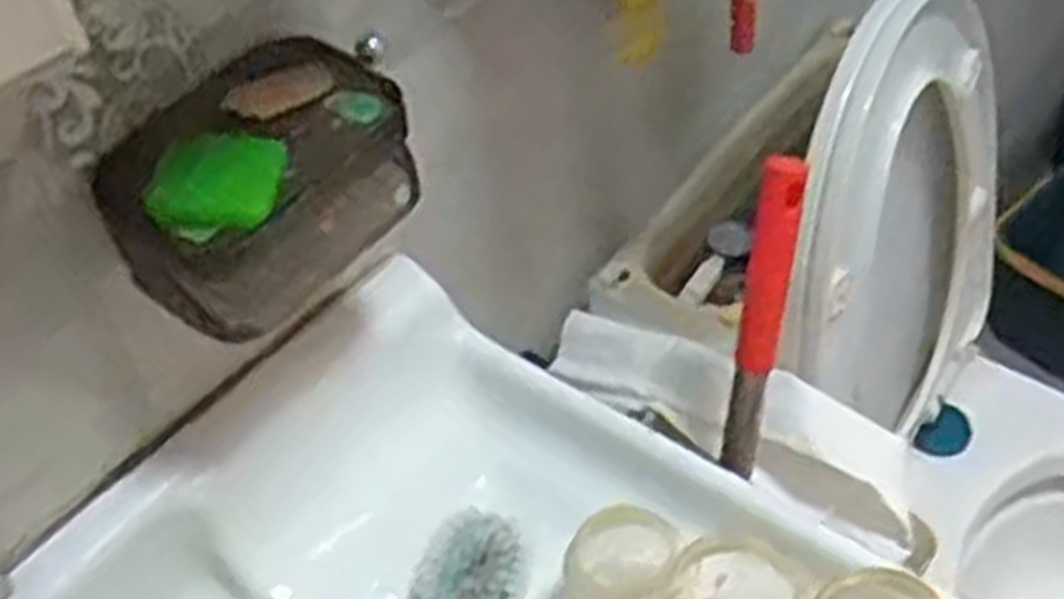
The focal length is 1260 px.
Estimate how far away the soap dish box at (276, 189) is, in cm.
56.8
